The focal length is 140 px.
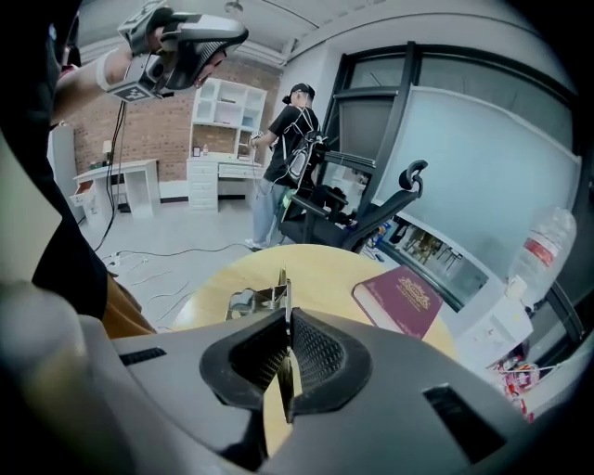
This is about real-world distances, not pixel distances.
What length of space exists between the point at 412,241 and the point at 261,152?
244.2 cm

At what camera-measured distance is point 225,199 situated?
7.576ft

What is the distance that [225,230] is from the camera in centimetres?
157.3

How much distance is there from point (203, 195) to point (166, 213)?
61.8cm

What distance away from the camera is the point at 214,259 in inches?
45.95

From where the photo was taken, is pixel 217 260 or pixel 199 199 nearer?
pixel 217 260

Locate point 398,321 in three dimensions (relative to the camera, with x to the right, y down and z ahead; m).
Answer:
(0.169, 0.135, 0.177)

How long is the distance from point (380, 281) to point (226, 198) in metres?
2.637

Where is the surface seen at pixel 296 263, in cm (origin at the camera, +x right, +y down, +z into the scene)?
(0.5, 5.8, 31.6)

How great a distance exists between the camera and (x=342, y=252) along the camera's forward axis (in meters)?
0.398

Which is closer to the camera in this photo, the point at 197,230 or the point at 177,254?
the point at 177,254

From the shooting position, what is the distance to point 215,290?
8.30 inches

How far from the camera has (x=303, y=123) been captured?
813 mm

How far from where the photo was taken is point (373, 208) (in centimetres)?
132.7

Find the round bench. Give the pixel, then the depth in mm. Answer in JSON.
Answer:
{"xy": [325, 269], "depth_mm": 320}

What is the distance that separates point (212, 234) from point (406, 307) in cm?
168.6

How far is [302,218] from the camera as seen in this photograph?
3.813 ft

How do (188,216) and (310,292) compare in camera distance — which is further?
(188,216)
